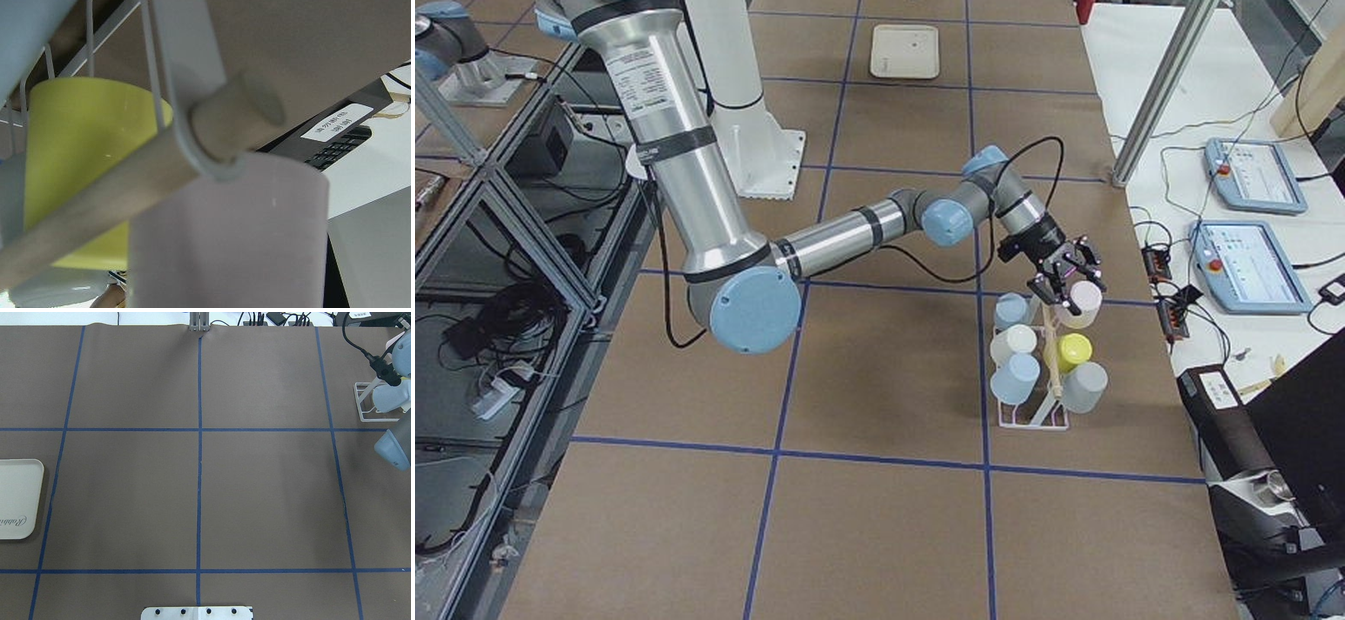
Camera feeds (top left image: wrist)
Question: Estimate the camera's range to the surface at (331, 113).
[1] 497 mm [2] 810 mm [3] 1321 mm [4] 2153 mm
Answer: 1

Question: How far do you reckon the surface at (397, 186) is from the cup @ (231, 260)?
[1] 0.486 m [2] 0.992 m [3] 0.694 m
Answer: 2

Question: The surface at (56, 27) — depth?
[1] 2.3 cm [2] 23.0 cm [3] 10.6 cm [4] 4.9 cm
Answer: 3

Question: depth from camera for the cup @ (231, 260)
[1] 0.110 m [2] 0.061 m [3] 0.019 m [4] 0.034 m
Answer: 1

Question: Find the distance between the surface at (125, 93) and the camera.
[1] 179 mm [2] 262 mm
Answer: 1

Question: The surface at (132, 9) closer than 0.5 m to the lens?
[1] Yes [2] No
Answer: 1

